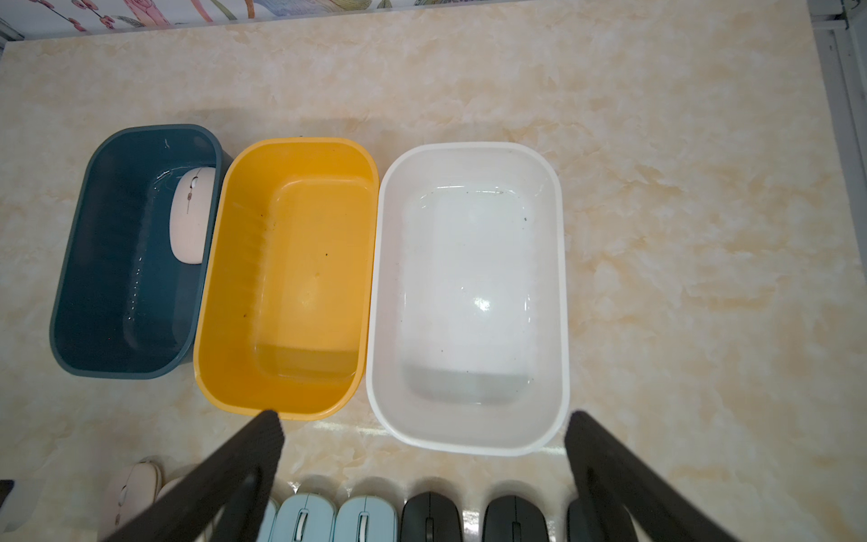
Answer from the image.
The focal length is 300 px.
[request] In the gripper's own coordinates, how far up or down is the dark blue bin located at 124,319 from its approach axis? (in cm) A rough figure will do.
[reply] down 13 cm
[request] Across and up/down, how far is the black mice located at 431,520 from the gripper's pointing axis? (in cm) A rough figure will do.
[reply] right 1 cm / down 22 cm
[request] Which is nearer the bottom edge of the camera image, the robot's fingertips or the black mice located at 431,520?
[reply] the black mice located at 431,520
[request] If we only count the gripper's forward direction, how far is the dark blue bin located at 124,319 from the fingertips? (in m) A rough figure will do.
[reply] about 0.22 m
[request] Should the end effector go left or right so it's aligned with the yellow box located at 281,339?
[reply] left
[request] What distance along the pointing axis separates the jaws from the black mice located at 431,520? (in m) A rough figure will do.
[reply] about 0.08 m
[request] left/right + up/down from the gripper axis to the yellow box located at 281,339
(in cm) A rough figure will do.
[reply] left 16 cm / down 13 cm
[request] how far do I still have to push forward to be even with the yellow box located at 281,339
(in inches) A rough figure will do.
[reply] about 8 in
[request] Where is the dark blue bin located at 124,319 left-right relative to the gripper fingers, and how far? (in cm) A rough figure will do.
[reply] left 35 cm
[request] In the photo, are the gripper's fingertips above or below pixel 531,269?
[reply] below
